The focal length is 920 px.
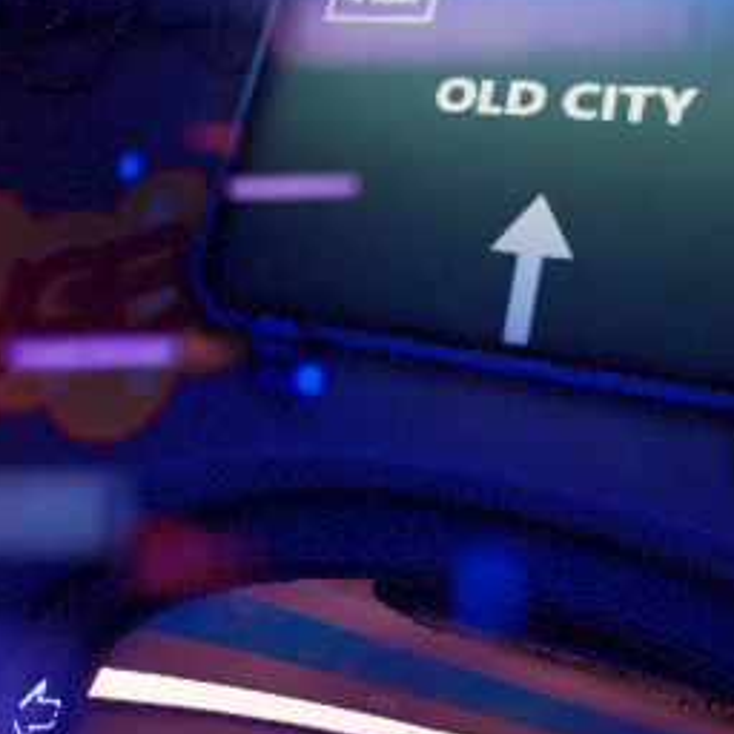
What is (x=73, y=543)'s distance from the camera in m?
12.5

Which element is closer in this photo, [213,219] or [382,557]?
[213,219]

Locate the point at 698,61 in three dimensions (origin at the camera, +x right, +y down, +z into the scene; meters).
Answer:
(3.58, -3.44, 10.65)

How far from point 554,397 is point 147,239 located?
18.1 feet

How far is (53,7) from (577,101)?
8.26 m

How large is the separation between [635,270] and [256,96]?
16.8ft

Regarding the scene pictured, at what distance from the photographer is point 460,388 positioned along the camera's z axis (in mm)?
10633

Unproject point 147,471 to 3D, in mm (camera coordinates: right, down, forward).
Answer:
(-2685, 1238, 10973)

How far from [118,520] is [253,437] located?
2.78 meters

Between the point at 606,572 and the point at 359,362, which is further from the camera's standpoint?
the point at 606,572

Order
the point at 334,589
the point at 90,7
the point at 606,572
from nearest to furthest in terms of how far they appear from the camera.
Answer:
the point at 606,572 < the point at 90,7 < the point at 334,589

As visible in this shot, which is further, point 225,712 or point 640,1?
point 225,712

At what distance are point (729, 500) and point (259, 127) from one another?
21.8 ft

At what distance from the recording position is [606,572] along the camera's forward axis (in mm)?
12295

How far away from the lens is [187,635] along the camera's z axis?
18755 millimetres

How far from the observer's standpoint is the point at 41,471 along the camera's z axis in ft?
36.8

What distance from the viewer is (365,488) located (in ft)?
40.8

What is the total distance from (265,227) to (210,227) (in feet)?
2.23

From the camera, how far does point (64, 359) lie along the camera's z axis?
11.7m

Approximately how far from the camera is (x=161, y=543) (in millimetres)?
13361

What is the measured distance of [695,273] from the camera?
32.5 ft

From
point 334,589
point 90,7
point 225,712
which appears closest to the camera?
point 90,7

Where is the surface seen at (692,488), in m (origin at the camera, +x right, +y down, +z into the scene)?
(3.07, 1.12, 9.93)
